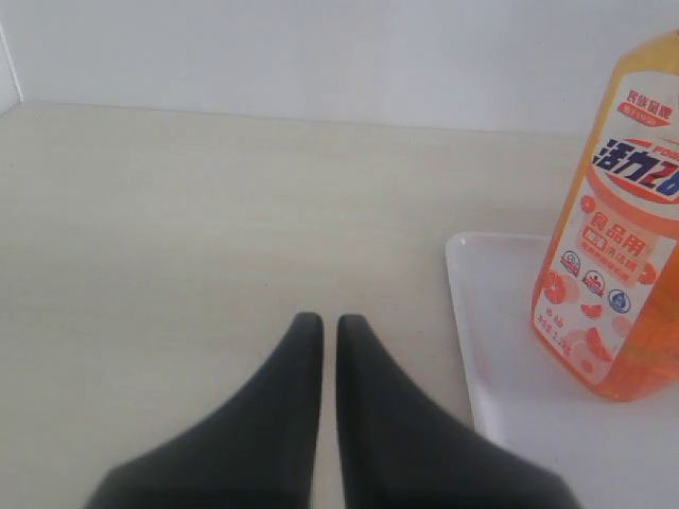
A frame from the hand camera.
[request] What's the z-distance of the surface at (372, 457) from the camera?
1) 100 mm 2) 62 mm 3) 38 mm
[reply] 2
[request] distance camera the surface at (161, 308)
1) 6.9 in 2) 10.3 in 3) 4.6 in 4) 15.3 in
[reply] 4
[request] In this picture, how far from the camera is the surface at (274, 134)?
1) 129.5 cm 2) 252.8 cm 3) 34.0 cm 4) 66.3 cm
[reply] 4
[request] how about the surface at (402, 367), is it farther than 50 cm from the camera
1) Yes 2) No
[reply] 2
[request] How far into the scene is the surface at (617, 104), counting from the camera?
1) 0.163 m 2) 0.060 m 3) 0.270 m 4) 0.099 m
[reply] 3
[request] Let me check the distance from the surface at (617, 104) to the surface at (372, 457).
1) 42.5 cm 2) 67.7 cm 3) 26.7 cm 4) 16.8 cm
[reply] 3
